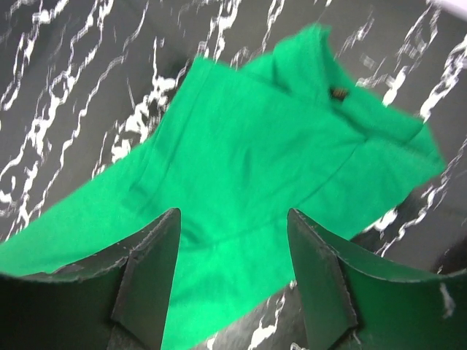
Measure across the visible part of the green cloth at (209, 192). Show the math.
Real size ≈ 19.1 cm
Edges: (160, 124), (279, 289)
Size in the image = √((279 - 160)² + (289 - 124)²) = 203 px
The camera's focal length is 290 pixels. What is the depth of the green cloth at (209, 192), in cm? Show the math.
Distance = focal length × real size / size in the image = 290 × 19.1 / 203 = 27.3 cm
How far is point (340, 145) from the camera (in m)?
0.241
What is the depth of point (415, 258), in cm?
25.5
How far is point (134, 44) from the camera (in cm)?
29.6
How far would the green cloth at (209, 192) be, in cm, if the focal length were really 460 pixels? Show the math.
Distance = focal length × real size / size in the image = 460 × 19.1 / 203 = 43.3 cm
